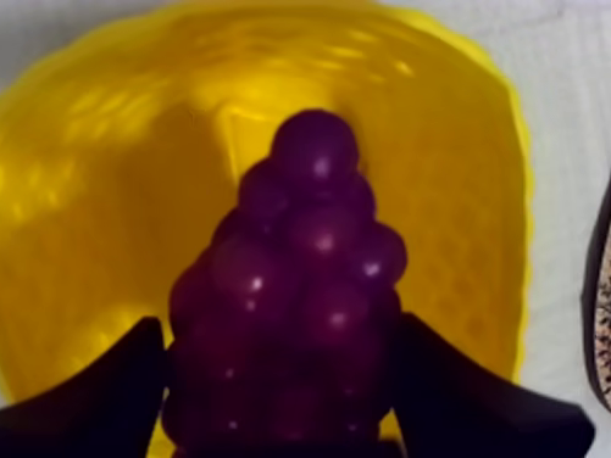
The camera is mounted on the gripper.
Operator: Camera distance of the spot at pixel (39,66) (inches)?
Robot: 4.6 inches
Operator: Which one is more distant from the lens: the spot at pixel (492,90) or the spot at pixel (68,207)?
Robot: The spot at pixel (68,207)
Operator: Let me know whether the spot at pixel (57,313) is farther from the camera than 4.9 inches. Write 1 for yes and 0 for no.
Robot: 1
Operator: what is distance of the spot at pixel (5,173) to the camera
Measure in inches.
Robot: 5.8 inches
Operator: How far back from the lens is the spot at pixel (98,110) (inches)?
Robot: 7.2 inches
